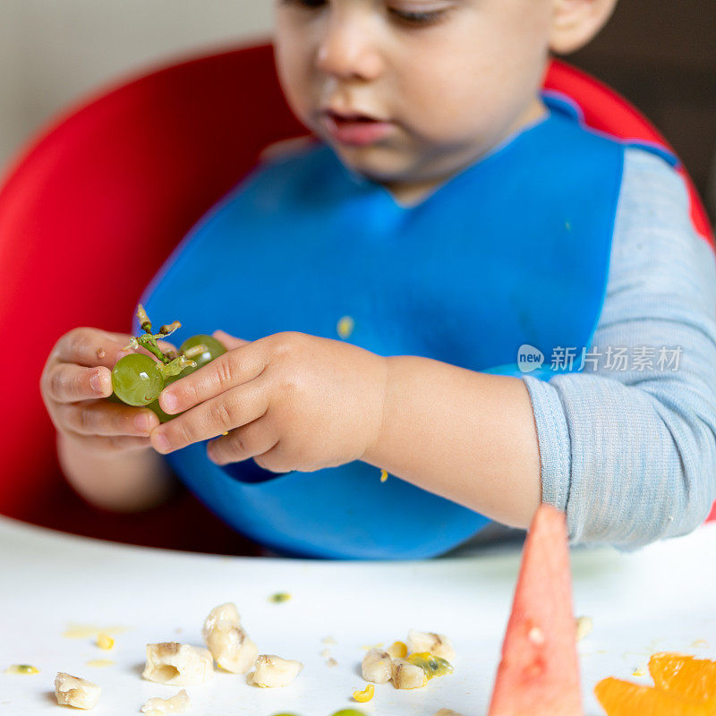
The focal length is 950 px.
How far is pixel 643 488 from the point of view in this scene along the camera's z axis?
0.49 meters

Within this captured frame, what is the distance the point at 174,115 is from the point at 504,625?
62 centimetres

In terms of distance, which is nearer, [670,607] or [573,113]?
[670,607]

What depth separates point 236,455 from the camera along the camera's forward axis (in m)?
0.49

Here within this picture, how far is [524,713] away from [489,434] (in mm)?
153

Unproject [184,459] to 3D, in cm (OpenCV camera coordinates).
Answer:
(-12, 7, 64)

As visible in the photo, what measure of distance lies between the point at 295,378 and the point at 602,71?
41.9 inches

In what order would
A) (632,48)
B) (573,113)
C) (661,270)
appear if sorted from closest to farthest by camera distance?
(661,270) → (573,113) → (632,48)

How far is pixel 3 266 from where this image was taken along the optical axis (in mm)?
790

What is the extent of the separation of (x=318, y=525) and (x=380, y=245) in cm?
20

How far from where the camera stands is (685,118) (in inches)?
53.0

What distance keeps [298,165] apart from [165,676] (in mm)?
486

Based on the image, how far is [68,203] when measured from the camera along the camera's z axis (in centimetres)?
84

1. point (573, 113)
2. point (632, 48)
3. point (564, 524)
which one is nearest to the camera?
point (564, 524)

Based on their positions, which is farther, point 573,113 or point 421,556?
point 573,113

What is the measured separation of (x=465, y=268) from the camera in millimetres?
615

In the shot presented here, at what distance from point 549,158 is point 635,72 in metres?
0.72

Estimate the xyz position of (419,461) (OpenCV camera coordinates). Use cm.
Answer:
(3, 5, 49)

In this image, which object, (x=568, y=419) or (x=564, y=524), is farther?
(x=568, y=419)

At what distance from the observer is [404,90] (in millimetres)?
611

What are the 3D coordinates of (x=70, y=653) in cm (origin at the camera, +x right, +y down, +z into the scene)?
(-14, 15, 47)

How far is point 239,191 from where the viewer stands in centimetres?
82

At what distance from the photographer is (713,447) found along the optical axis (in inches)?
20.2
